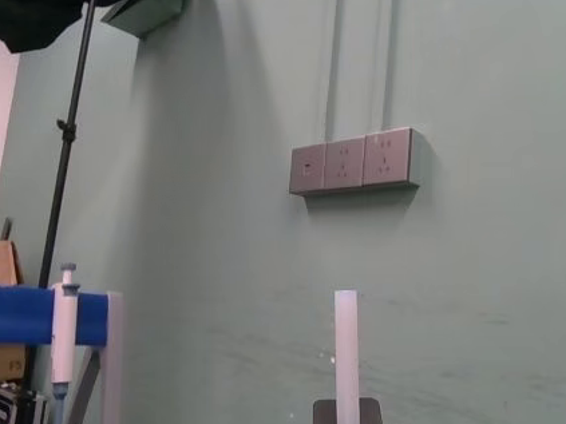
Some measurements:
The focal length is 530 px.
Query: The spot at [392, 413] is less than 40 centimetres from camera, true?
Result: nope
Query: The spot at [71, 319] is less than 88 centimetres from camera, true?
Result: yep
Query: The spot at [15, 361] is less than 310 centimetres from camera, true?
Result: yep
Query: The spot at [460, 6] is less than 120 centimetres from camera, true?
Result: yep
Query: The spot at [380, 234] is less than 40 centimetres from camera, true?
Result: nope
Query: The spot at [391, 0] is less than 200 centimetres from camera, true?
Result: yep
